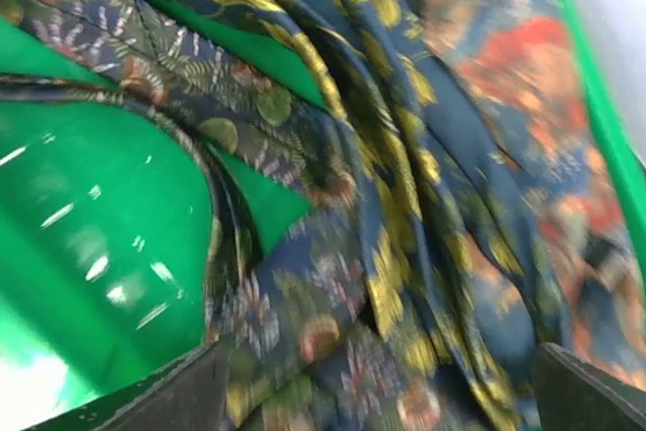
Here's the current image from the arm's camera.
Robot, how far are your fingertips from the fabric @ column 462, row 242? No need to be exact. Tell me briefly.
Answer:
Distance is 10 cm.
